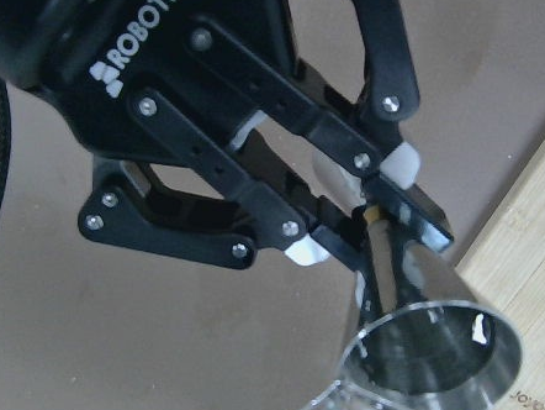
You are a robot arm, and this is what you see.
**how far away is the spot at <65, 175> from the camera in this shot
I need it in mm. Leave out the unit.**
461

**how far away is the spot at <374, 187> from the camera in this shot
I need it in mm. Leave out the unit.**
170

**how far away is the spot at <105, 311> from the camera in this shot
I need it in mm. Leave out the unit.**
500

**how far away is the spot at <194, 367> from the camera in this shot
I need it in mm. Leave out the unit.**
500

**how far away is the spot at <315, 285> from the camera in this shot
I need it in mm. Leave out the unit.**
445

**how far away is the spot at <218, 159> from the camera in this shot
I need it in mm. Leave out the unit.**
163

